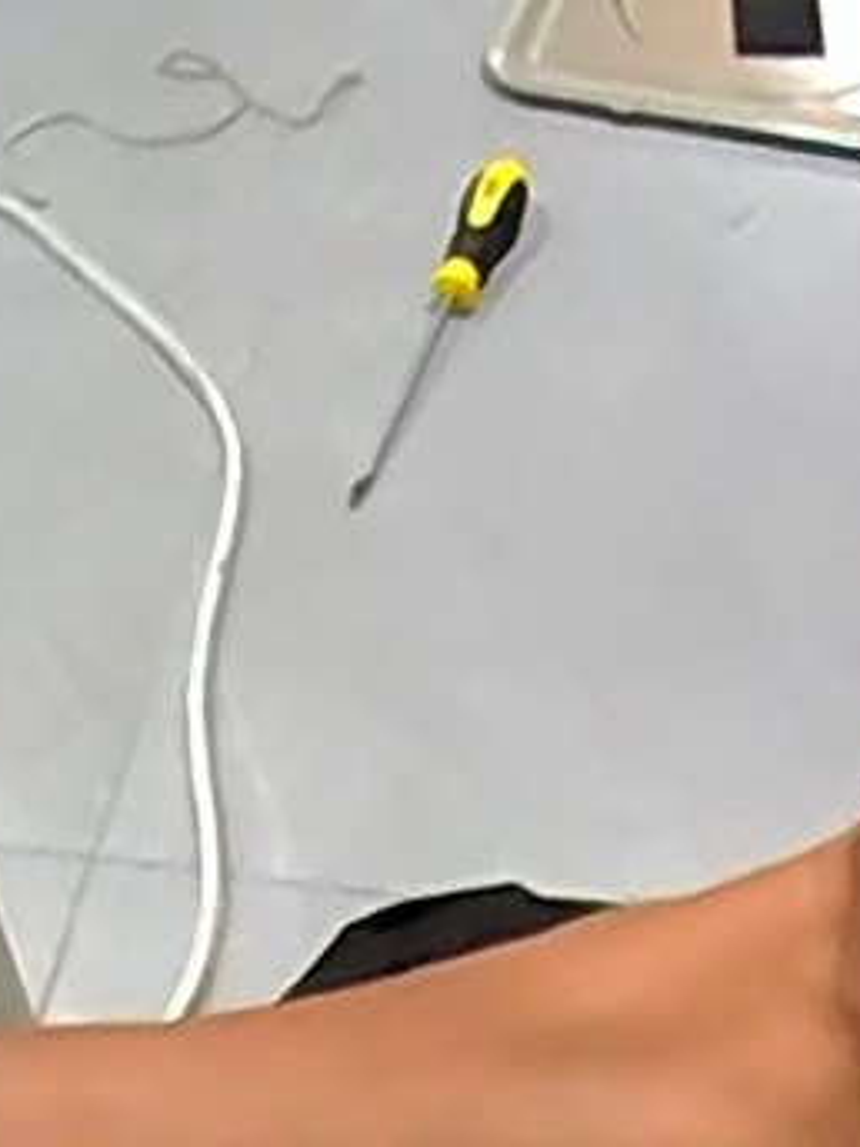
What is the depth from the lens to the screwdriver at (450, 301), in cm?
108.8
